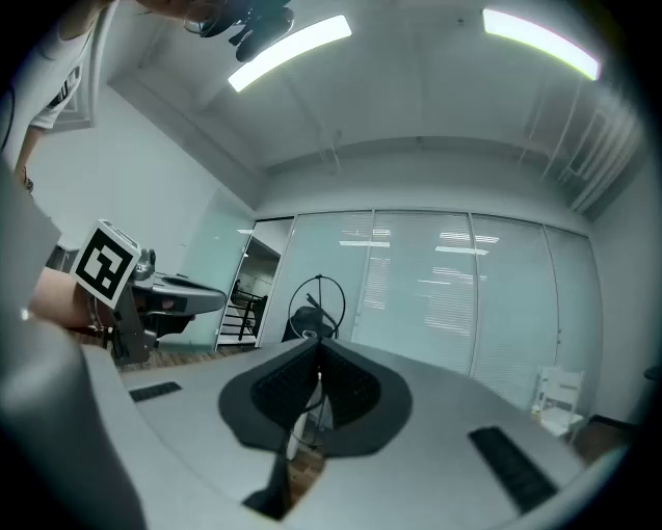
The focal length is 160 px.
Query: what depth is the surface at (315, 244) at
Answer in m. No need to be exact.
Result: approx. 2.0 m
Query: Find the depth of the surface at (333, 196). Answer in m. No need to be exact.
Result: approx. 2.2 m
Query: The surface at (212, 209) and the surface at (270, 202): which of them is farther from the lens?
Result: the surface at (270, 202)
Query: depth of the surface at (202, 234)
Answer in m. No need to be exact.
Result: approx. 1.9 m
Query: Next, the distance between the surface at (212, 209) and the surface at (315, 244). Answer in m. No need to be exact.
Result: approx. 1.7 m
Query: Give me the depth of the surface at (276, 316). Answer in m. No need to be exact.
Result: approx. 1.8 m
Query: how far away is the surface at (193, 275) from the camera in this shot
Answer in m. No need to be exact.
Result: approx. 1.8 m
